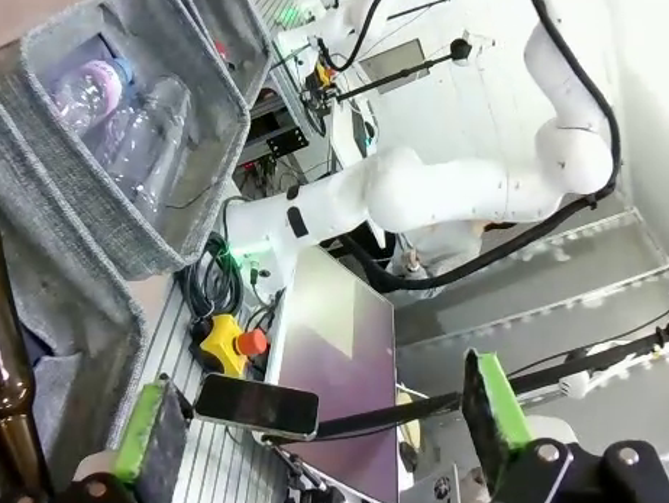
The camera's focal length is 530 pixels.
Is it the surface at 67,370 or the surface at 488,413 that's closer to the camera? surface at 488,413
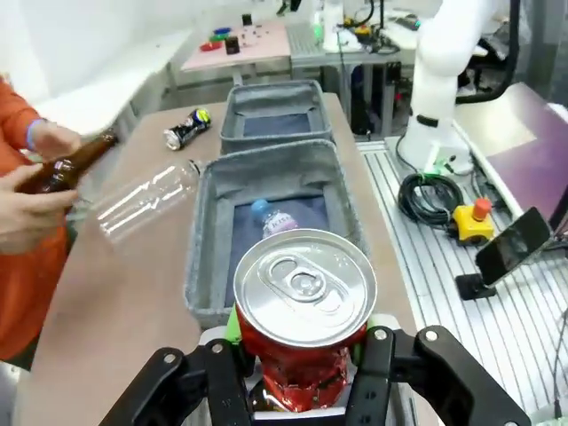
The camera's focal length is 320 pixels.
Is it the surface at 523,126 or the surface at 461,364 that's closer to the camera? surface at 461,364
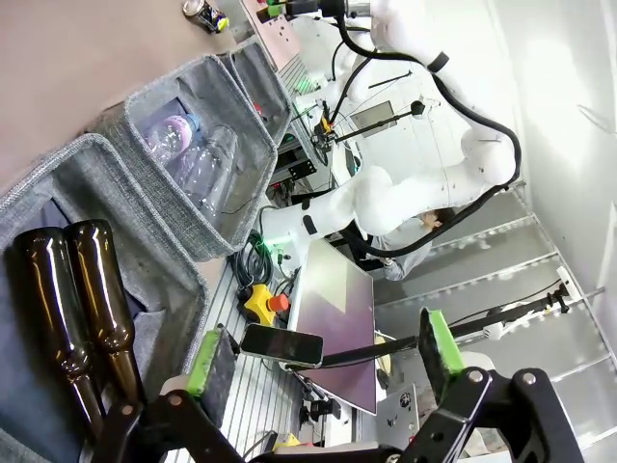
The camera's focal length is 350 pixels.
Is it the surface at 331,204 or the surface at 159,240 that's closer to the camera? surface at 159,240
